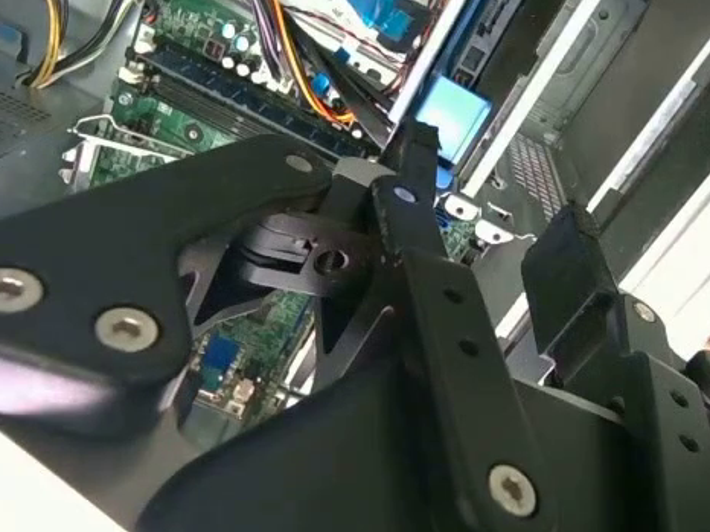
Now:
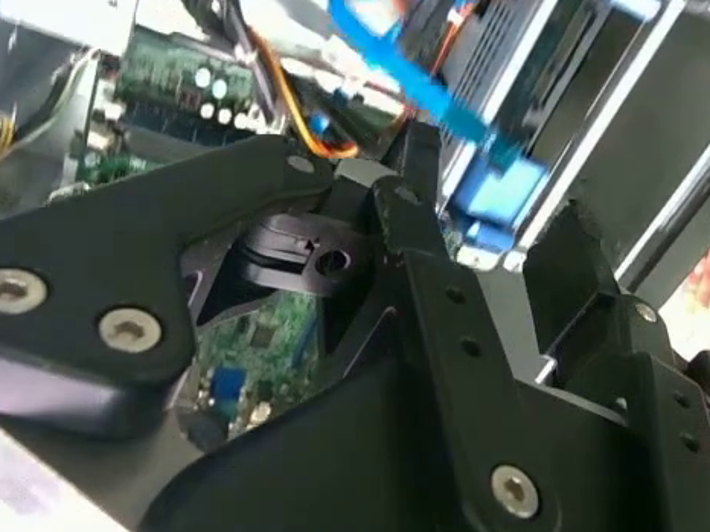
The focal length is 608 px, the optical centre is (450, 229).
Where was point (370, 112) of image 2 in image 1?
[366, 72]
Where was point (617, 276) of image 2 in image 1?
hidden
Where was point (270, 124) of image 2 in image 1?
[277, 79]
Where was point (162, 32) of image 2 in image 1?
out of view
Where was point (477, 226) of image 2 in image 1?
hidden
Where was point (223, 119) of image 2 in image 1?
[241, 72]
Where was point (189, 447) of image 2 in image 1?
on the gripper
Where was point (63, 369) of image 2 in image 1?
on the gripper
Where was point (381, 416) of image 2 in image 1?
on the gripper
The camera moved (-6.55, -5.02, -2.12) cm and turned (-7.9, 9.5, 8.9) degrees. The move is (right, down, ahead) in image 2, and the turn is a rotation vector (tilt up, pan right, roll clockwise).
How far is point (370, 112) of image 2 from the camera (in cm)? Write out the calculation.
In image 1: (366, 72)
Lens distortion: small
Corrected for the turn = (366, 72) rotated by (7.9, -9.5, -8.9) degrees = (221, -5)
Parallax in x = 221 - 370 = -149 px
Pixels from centre = 221 - 450 = -229 px
Depth = (focal length * move right - pixels from centre * move ahead) / parallax = (608 * (-6.55) - (-229) * (-2.12)) / (-149) = (-3982.4 - 485.48) / (-149) = -4467.88 / (-149) = 30.0 cm
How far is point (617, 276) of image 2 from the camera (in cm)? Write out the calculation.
In image 1: hidden, so can't triangulate
Estimated depth ~ 24.8 cm
